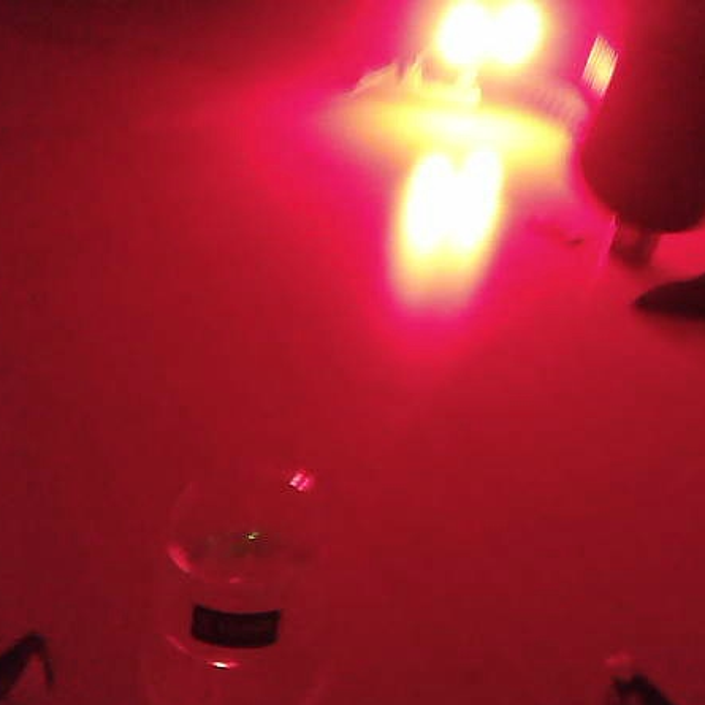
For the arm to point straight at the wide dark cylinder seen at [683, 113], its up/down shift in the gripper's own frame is 4.3cm up.
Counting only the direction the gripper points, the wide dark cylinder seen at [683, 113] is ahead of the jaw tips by 18.0cm.
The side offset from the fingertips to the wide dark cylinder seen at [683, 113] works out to 10.0cm to the right.
